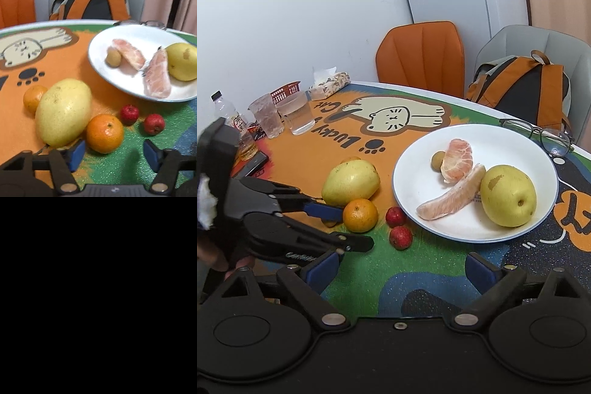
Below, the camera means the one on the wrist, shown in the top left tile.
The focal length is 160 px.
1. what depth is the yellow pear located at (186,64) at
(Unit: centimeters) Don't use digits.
Twenty-one centimetres
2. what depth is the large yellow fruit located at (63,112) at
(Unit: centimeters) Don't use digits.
Fourteen centimetres
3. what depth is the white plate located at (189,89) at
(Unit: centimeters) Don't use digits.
Twenty-two centimetres
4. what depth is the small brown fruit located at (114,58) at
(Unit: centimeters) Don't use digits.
Twenty-four centimetres
